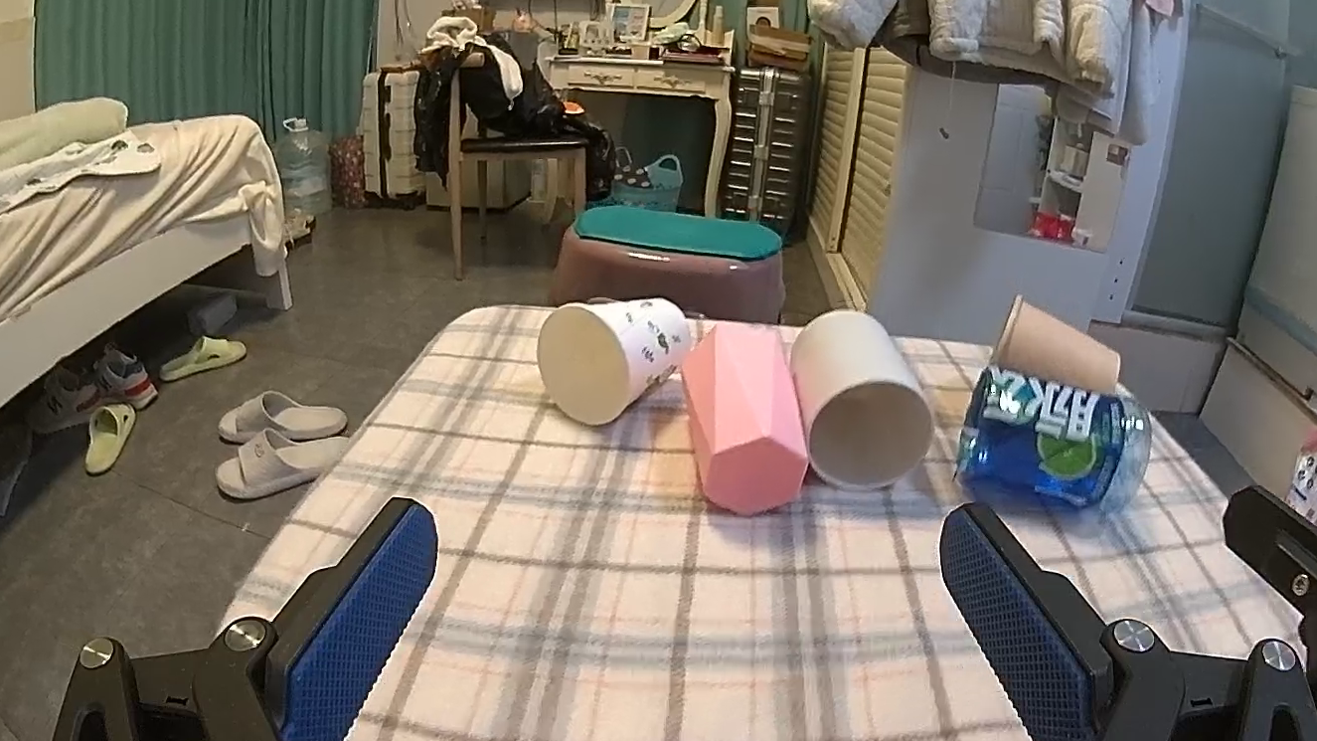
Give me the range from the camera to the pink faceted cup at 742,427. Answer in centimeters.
28.3 centimeters

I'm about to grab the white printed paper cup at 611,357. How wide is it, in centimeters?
6.4 centimeters

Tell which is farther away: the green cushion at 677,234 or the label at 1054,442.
The green cushion

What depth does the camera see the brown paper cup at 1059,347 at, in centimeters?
34.3 centimeters

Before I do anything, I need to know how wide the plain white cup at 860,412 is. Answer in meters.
0.062 meters

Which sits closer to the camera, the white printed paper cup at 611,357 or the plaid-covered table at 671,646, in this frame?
The plaid-covered table

